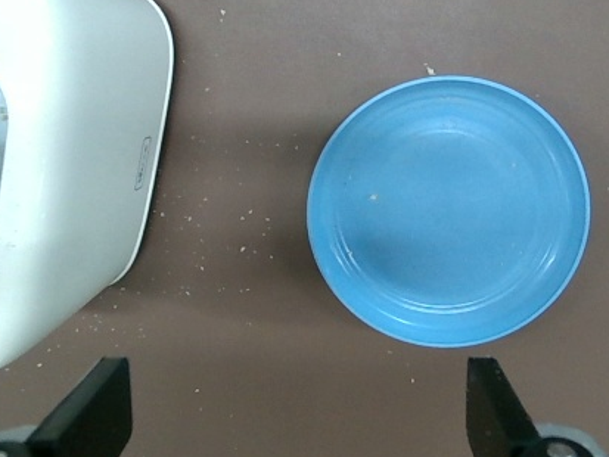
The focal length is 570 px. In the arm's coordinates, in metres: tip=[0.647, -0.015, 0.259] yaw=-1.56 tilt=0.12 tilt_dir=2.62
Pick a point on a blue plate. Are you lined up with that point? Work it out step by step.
Blue plate: pixel (451, 198)
Going straight down, the gripper lands at: (342, 174)
Gap right in the picture ≈ 0.080 m
Gap up in the picture ≈ -0.021 m
Picture right, in the arm's axes = (cos(yaw), sin(yaw)) = (cos(-1.56), sin(-1.56)) = (0.011, -1.000)
Picture up, in the arm's axes = (-sin(yaw), cos(yaw)) = (1.000, 0.011)
Move = gap right * picture right + gap up * picture up = 0.080 * (0.011, -1.000) + (-0.021) * (1.000, 0.011) = (-0.020, -0.080) m
Target = tip + move = (0.647, -0.015) + (-0.020, -0.080) = (0.627, -0.095) m
Length of the move = sqrt((-0.020)^2 + (-0.080)^2) = 0.082 m
Lined up (within 0.02 m)? 0.082 >= 0.02, so no
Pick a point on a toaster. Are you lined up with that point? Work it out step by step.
Toaster: pixel (31, 65)
Going straight down, the gripper lands at: (342, 174)
Gap right in the picture ≈ -0.136 m
Gap up in the picture ≈ 0.086 m
Picture right, in the arm's axes = (cos(yaw), sin(yaw)) = (cos(-1.56), sin(-1.56)) = (0.011, -1.000)
Picture up, in the arm's axes = (-sin(yaw), cos(yaw)) = (1.000, 0.011)
Move = gap right * picture right + gap up * picture up = -0.136 * (0.011, -1.000) + 0.086 * (1.000, 0.011) = (0.085, 0.137) m
Target = tip + move = (0.647, -0.015) + (0.085, 0.137) = (0.732, 0.122) m
Length of the move = sqrt(0.085^2 + 0.137^2) = 0.161 m
Lined up (within 0.02 m)? 0.161 >= 0.02, so no
